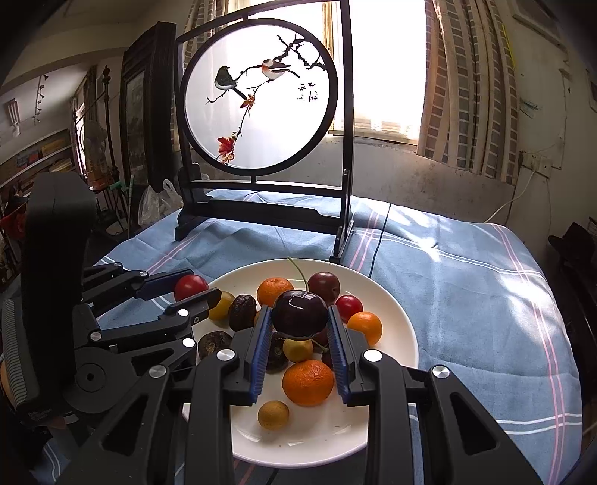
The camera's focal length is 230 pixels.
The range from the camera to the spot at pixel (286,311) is 118 mm.
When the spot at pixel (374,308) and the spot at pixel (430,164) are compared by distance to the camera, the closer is the spot at pixel (374,308).
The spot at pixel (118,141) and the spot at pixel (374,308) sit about 2195 mm from each other.
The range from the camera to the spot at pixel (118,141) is 1312 mm.
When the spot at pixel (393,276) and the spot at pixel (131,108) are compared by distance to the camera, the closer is the spot at pixel (393,276).
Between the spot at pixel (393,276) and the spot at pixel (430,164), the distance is 765 mm.
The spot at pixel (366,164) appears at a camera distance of 950 mm.
